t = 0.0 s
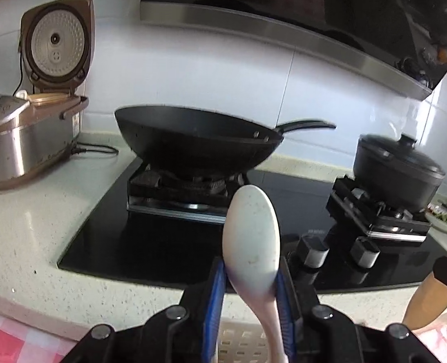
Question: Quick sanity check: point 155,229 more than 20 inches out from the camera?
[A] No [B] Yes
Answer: A

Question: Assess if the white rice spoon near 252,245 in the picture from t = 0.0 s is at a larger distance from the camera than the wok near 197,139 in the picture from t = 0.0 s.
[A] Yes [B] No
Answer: B

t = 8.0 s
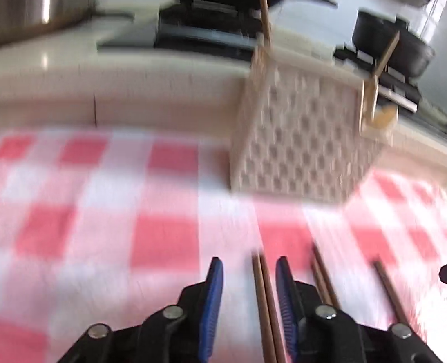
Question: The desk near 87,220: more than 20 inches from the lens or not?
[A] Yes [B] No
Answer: B

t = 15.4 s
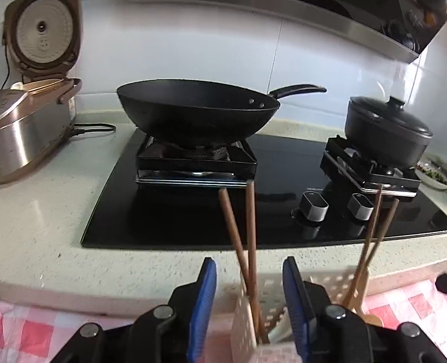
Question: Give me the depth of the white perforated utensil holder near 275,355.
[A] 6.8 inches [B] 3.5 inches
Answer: A

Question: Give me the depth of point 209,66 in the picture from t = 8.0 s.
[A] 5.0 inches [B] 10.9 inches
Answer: B

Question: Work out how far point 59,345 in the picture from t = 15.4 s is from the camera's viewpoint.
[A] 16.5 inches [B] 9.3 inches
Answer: B

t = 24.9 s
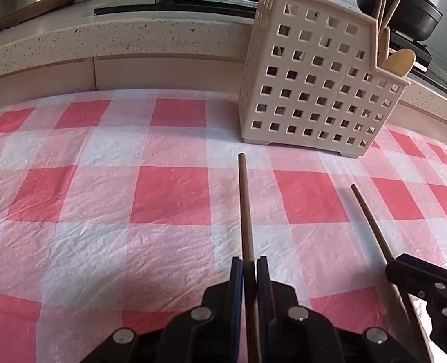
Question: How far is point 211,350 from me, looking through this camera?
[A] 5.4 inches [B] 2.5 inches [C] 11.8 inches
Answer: B

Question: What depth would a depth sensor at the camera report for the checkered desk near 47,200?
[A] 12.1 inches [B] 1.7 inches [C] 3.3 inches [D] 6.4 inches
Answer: D

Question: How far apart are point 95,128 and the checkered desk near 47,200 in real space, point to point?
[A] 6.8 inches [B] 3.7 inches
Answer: B

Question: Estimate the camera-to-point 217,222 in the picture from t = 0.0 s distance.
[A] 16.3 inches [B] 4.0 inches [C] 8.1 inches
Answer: A

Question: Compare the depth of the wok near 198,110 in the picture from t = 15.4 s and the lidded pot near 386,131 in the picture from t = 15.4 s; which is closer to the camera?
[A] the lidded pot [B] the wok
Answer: B

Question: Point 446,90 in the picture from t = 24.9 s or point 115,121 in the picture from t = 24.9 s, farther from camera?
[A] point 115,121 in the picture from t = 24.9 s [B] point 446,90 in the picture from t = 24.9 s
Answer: B

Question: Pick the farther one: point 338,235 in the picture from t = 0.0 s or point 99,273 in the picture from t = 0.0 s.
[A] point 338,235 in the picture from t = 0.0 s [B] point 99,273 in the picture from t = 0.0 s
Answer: A

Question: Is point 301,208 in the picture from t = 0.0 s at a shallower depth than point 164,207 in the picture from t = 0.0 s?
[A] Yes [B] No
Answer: B

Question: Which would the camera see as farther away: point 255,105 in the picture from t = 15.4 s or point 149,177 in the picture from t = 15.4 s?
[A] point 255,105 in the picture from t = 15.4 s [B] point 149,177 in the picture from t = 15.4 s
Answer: A

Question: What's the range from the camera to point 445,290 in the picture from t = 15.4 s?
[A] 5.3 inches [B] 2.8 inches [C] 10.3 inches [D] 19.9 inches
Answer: A

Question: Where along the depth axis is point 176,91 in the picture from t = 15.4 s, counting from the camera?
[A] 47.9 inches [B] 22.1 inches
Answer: B

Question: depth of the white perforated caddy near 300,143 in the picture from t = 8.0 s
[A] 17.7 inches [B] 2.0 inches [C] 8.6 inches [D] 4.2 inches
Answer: C

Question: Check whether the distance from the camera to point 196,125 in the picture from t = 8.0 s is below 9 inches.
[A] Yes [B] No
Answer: B

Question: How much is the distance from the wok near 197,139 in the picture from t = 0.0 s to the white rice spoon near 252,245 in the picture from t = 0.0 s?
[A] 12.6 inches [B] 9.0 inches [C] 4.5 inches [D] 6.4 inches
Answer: B

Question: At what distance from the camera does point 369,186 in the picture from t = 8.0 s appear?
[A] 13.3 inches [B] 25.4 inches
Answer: A

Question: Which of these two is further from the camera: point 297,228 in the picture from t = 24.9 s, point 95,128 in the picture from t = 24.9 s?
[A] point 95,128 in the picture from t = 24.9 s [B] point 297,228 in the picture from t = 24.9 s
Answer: A

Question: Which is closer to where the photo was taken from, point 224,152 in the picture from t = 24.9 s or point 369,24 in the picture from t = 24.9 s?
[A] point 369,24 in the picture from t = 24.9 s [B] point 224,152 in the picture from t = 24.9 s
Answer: A

